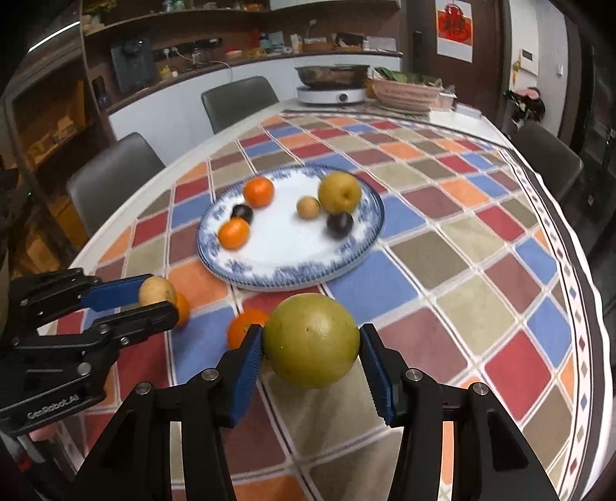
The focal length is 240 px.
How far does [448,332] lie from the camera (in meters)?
0.167

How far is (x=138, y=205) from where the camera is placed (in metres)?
0.364

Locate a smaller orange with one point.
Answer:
(182, 308)

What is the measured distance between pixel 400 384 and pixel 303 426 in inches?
4.02

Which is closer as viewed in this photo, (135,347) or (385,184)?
(135,347)

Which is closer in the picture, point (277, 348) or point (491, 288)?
point (277, 348)

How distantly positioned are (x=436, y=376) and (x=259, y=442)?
5.38 inches

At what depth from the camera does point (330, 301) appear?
11.2 cm

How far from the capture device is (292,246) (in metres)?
0.241

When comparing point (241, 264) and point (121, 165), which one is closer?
point (241, 264)

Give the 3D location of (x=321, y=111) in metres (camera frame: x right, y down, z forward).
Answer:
(0.030, -0.471, 0.618)

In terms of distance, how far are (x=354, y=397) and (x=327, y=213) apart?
19.6cm

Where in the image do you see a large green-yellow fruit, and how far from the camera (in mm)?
[311, 339], 99 mm

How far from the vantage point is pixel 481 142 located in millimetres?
449

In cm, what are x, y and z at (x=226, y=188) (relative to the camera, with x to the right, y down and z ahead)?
(-13.4, -12.2, 34.5)

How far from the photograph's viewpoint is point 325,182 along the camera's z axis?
246 mm

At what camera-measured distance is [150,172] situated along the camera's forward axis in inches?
26.92

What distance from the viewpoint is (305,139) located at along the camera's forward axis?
1.478 ft
